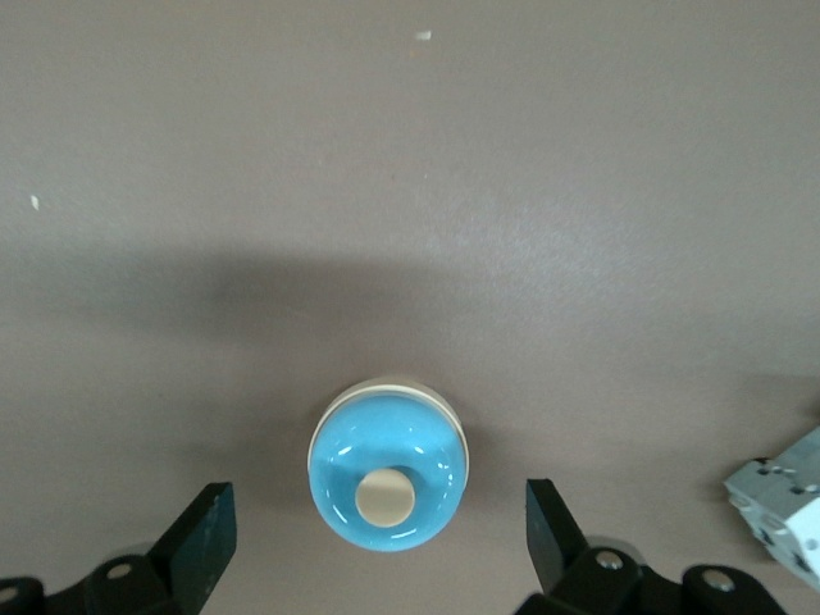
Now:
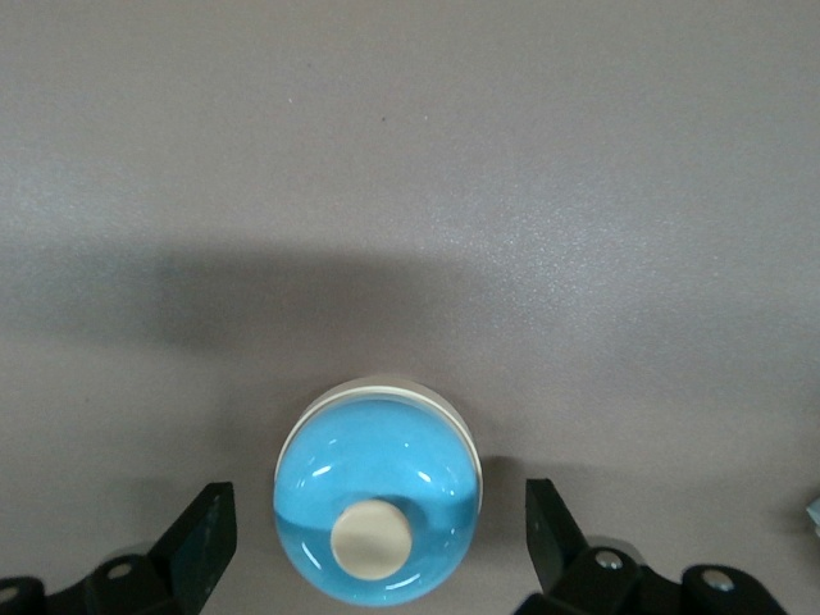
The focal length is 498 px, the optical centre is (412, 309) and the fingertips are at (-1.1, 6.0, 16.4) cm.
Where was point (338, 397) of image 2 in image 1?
[358, 393]
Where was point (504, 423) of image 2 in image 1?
[486, 414]
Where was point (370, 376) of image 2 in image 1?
[382, 376]
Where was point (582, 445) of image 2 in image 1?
[548, 431]
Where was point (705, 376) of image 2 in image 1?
[645, 377]
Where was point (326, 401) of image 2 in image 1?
[348, 396]
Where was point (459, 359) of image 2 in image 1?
[452, 364]
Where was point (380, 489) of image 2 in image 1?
[391, 462]
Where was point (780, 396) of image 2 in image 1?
[704, 393]
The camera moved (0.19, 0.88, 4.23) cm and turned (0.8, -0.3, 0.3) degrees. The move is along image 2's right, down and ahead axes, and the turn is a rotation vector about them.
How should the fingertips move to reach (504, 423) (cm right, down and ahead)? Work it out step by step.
In image 1: (486, 414)
Lens distortion: small
Corrected for the turn = (486, 414) rotated by (-0.8, 0.3, -0.3) degrees = (489, 421)
Shift in x = 489 - 504 = -15 px
Pixels from centre = 489 - 412 = 77 px
Depth = (focal length * move right - pixels from centre * move ahead) / shift = (498 * 0.19 - 77 * 4.23) / (-15) = (94.62 - 325.71) / (-15) = -231.09 / (-15) = 15.4 cm
Right of the camera = (x - centre x) * depth / focal length = (504 - 412) * 15.4 / 498 = 2.8 cm
Down from the camera = (y - centre y) * depth / focal length = (423 - 309) * 15.4 / 498 = 3.5 cm
From the fingertips = (right, down, depth) - fingertips = (2.8, 3.5, 15.4) - (-1.1, 6.0, 16.4) = (3.9, -2.5, -1.0) cm
Between the fingers? no
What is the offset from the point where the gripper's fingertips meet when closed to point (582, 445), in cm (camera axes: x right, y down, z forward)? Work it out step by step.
In image 1: (548, 431)
Lens distortion: small
Corrected for the turn = (548, 431) rotated by (-0.8, 0.3, -0.3) degrees = (552, 438)
Shift in x = 552 - 582 = -30 px
Pixels from centre = 552 - 412 = 140 px
Depth = (focal length * move right - pixels from centre * move ahead) / shift = (498 * 0.19 - 140 * 4.23) / (-30) = (94.62 - 592.2) / (-30) = -497.58 / (-30) = 16.6 cm
Right of the camera = (x - centre x) * depth / focal length = (582 - 412) * 16.6 / 498 = 5.7 cm
Down from the camera = (y - centre y) * depth / focal length = (445 - 309) * 16.6 / 498 = 4.5 cm
From the fingertips = (right, down, depth) - fingertips = (5.7, 4.5, 16.6) - (-1.1, 6.0, 16.4) = (6.8, -1.5, 0.2) cm
Between the fingers? no
